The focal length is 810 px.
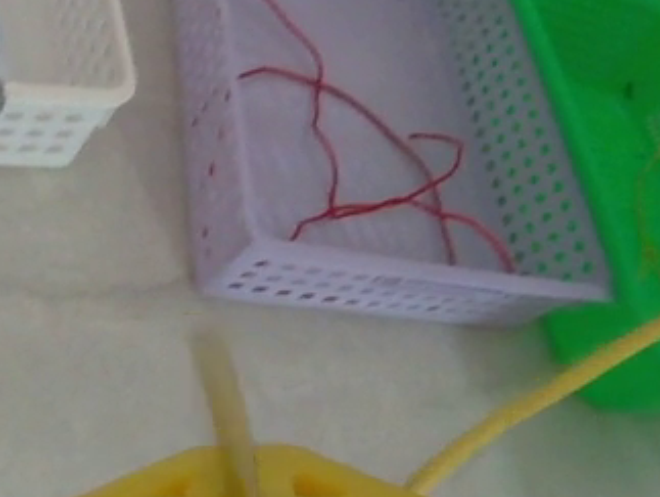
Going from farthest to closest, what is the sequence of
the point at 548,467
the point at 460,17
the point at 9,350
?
the point at 460,17 > the point at 548,467 > the point at 9,350

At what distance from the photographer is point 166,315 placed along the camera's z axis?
42.0cm

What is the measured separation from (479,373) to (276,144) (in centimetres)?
19.3

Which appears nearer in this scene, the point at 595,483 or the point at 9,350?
the point at 9,350

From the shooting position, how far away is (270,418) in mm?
428

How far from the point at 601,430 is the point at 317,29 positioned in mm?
340

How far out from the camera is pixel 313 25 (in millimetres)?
594

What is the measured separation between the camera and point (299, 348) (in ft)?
1.500

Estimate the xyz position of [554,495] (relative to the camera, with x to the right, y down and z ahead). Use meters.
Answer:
(0.133, 0.148, 0.513)

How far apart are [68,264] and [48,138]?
2.59 inches

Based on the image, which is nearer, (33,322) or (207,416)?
(33,322)

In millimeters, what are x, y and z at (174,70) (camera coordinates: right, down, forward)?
(-99, -114, 500)

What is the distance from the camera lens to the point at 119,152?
44.9 centimetres

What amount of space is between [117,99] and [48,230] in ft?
0.284

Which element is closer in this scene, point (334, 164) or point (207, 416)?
point (207, 416)

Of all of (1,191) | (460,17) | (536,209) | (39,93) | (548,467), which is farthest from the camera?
(460,17)

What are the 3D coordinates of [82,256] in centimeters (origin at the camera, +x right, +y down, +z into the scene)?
(-12.8, 0.4, 40.7)

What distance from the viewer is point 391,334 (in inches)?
19.66

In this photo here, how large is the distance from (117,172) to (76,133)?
55 millimetres

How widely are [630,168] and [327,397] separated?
414 mm

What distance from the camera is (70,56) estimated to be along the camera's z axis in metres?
0.427

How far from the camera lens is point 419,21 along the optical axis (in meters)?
0.667

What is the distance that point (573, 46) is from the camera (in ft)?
2.358
